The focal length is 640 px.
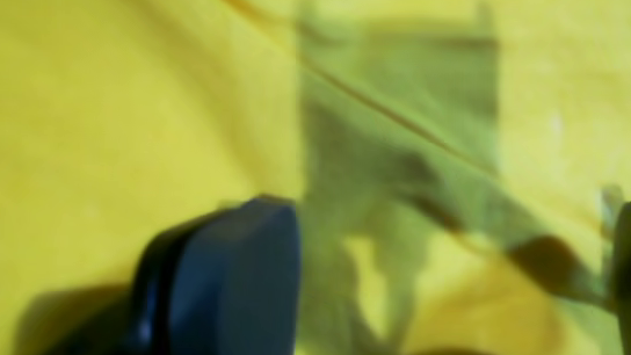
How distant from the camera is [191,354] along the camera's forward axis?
3.14 inches

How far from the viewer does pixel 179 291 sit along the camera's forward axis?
0.081 m

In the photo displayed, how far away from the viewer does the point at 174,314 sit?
0.262 ft

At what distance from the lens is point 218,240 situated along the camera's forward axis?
0.285 ft

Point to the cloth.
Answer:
[444, 310]
